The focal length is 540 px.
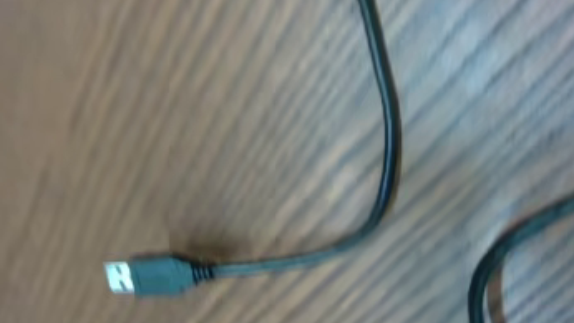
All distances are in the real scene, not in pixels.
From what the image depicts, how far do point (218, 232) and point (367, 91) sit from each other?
91 mm

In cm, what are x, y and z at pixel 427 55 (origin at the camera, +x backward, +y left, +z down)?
(-18.0, -4.6, -3.5)

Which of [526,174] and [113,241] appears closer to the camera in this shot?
[526,174]

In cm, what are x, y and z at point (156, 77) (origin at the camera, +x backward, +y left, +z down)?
(-23.9, 5.8, -3.8)

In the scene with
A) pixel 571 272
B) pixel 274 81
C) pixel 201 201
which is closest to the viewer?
pixel 571 272

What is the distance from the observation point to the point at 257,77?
213 millimetres

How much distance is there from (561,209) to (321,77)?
91 mm

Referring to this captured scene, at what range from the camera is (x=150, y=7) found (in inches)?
9.26

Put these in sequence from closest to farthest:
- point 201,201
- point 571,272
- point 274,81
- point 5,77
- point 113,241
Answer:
point 571,272, point 274,81, point 201,201, point 113,241, point 5,77

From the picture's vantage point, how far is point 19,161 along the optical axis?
29.6 centimetres

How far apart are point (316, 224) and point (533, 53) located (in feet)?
0.314

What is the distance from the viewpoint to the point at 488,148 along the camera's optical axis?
0.573ft

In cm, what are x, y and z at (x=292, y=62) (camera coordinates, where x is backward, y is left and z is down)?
(-20.5, -0.2, -3.8)

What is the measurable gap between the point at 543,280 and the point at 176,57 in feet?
0.540

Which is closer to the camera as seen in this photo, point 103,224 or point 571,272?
point 571,272

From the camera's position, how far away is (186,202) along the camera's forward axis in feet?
0.785

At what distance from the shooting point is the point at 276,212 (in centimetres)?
21.7

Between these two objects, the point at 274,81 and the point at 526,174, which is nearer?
the point at 526,174

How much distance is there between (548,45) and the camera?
0.534ft

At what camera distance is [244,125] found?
219 millimetres

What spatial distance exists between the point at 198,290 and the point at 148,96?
0.091m

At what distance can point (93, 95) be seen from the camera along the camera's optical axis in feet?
0.850
